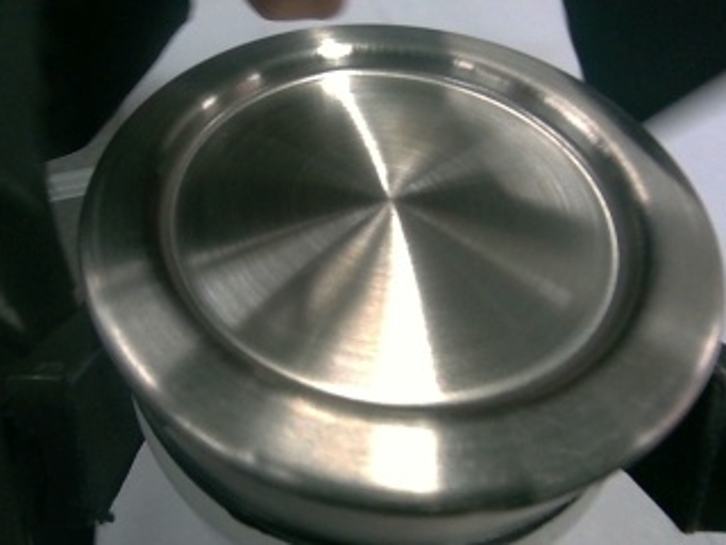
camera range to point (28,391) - 62 mm
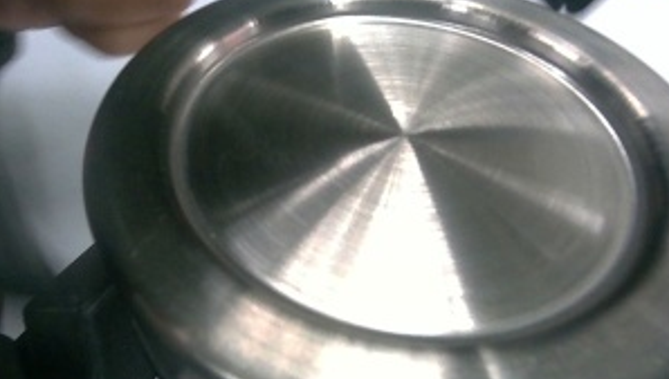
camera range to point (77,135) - 303 mm
